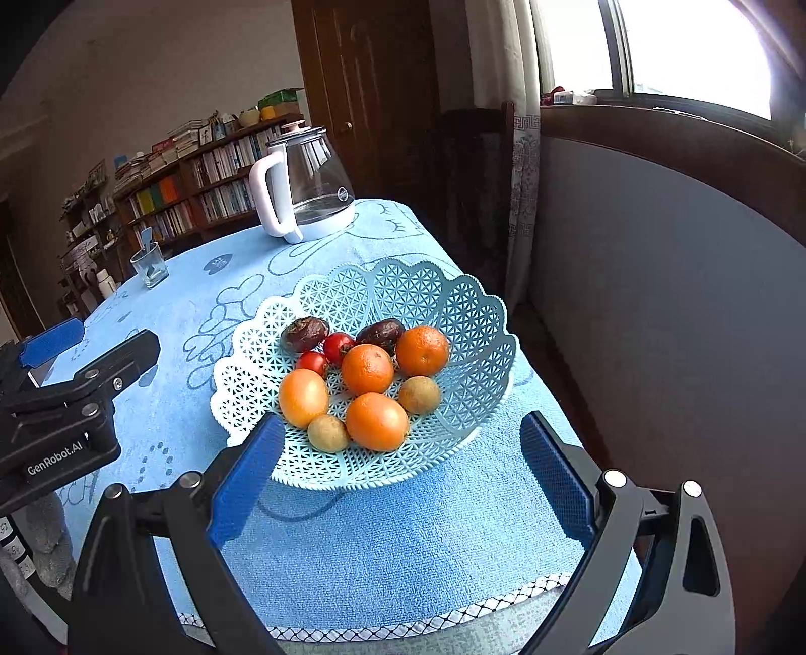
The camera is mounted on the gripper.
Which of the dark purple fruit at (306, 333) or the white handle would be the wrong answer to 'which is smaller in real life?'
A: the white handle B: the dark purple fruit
A

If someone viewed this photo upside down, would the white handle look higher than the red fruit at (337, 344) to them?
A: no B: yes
A

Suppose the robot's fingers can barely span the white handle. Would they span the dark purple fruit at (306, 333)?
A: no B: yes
B

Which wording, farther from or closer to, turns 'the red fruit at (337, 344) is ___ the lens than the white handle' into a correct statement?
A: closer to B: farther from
A

